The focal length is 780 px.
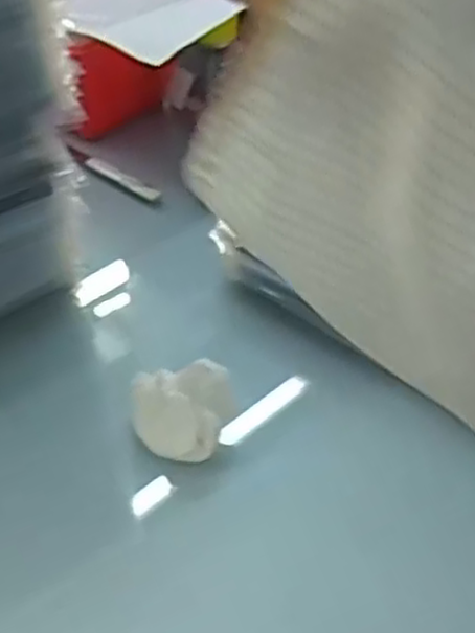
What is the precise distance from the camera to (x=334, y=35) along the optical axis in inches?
9.89

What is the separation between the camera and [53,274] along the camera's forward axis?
49.5 centimetres

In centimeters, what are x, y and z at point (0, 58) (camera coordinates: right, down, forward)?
(-12.5, -13.5, 42.2)

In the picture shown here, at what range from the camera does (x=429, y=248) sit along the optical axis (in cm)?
27.4

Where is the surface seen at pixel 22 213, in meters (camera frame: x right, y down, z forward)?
(-0.129, -0.061, 0.470)

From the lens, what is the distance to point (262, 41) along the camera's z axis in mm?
263

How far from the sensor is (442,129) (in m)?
0.26

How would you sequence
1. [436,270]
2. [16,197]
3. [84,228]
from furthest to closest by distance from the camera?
[84,228]
[16,197]
[436,270]

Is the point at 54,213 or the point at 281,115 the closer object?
the point at 281,115

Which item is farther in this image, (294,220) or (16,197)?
(16,197)

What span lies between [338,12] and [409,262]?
0.09 meters

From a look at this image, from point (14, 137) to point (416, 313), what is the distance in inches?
10.43

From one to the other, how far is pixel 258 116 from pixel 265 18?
0.100 feet

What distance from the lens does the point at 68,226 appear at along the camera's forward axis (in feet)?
1.64

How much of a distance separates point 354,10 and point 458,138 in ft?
0.16

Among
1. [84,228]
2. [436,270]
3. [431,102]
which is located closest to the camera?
[431,102]

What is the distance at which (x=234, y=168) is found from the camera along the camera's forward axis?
0.29 meters

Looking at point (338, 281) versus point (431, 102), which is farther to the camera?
point (338, 281)

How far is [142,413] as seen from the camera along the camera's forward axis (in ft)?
1.47

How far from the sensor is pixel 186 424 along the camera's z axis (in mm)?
436

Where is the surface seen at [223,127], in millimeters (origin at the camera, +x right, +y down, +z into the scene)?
(-5, -65, 282)

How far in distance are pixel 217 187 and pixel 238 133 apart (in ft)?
0.08
